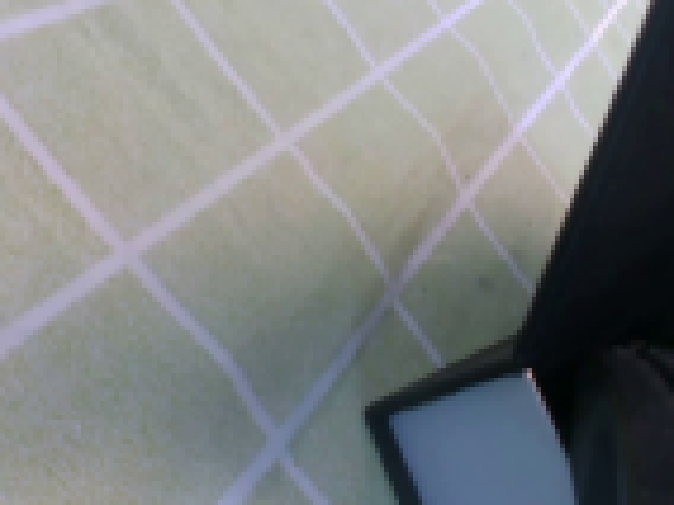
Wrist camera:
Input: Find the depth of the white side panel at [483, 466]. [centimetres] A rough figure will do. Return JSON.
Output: {"answer_cm": 12}
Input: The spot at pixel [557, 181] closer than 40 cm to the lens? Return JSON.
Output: {"answer": true}
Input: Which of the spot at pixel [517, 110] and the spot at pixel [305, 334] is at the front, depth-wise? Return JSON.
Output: {"answer": "spot at pixel [305, 334]"}
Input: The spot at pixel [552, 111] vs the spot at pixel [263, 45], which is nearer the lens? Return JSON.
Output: {"answer": "spot at pixel [263, 45]"}
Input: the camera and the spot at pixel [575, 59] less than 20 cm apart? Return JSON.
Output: {"answer": false}
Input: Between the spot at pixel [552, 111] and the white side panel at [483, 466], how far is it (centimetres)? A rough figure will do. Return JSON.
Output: {"answer_cm": 16}
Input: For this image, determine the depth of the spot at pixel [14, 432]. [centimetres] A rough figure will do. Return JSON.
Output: {"answer_cm": 10}
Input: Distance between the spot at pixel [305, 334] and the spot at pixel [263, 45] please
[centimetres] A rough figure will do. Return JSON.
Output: {"answer_cm": 6}
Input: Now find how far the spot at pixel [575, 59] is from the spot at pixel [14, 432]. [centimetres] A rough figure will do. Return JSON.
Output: {"answer_cm": 25}
